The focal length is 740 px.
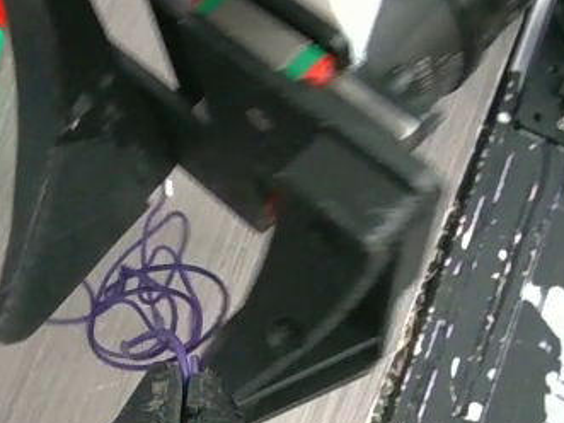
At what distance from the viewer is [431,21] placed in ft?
0.59

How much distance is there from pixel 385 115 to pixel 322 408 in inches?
15.54

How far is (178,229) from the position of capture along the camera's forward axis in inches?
20.10

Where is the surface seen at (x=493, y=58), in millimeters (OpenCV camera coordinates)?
(155, -112, 585)

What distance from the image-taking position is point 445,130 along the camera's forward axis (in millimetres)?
565

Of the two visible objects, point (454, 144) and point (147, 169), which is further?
point (454, 144)

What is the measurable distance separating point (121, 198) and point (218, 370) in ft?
0.23

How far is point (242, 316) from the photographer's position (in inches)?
6.46

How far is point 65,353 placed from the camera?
1.567ft

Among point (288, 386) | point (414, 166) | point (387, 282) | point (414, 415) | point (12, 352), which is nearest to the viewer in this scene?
point (414, 166)

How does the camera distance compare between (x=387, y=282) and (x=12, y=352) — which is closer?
(x=387, y=282)

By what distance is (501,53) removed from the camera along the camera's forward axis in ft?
1.93

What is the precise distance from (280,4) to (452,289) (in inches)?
16.76

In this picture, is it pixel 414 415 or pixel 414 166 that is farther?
pixel 414 415

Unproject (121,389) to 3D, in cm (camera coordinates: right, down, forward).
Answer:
(-10.9, 12.0, 48.1)

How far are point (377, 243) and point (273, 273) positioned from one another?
32 millimetres

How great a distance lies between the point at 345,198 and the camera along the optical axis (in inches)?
5.20

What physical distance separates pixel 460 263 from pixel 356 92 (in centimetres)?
42.2

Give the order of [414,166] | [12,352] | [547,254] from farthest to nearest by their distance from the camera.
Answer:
[547,254] > [12,352] > [414,166]

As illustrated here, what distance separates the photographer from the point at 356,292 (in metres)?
0.14

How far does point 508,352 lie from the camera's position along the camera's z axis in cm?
53.7

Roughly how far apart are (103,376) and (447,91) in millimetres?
355

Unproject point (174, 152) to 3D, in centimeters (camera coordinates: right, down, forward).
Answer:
(-3.3, -1.8, 22.5)
